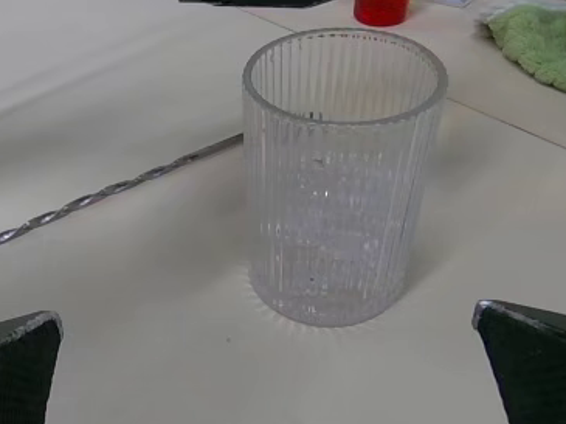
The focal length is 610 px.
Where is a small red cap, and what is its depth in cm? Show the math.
Pixel: (374, 10)
Edge pixels: (354, 10), (407, 10)
Size in pixels = 407 - 354 = 53 px
Physical size: about 3.7 cm
Depth = focal length * physical size / size in pixels = 610 * 3.7 / 53 = 42.6 cm
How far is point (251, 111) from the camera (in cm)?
20.2
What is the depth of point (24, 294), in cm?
26.8
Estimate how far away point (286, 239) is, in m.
0.22
